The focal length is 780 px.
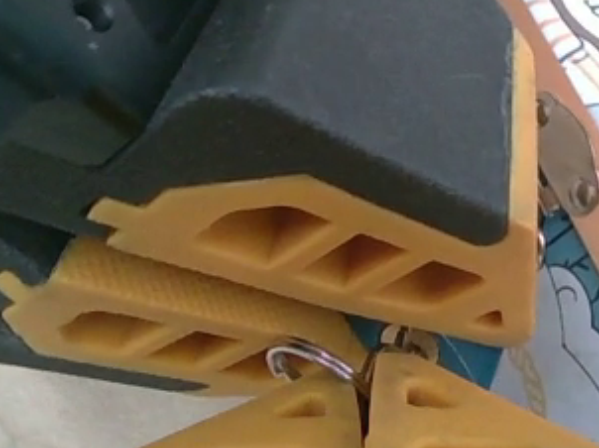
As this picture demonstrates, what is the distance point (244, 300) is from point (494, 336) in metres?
0.03

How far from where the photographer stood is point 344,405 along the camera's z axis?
8.3cm

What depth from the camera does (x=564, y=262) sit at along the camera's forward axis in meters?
0.13

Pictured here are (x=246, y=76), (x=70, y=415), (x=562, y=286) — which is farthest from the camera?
(x=70, y=415)

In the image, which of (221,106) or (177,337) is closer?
(221,106)

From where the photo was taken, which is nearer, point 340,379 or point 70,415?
point 340,379

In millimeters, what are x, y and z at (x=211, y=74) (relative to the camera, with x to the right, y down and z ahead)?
(-6, -11, 55)

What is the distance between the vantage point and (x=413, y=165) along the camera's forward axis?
0.06 metres

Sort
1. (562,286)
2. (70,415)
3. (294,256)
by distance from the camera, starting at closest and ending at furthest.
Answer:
(294,256)
(562,286)
(70,415)

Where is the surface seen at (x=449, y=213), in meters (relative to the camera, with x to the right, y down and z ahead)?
(0.013, -0.001, 0.068)

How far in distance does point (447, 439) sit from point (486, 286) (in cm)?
1.6

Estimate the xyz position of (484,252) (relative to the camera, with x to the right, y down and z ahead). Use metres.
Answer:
(0.018, 0.003, 0.075)

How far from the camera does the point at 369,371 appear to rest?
0.298 ft

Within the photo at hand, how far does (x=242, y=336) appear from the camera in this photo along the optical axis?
0.09 m

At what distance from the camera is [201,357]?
0.10 m

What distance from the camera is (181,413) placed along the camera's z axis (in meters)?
0.17

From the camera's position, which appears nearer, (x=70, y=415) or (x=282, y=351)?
(x=282, y=351)

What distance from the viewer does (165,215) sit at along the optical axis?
65mm

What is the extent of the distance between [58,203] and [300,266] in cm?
2.4

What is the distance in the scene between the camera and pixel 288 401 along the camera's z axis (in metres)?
0.09

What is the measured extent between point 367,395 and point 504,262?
2.1 centimetres
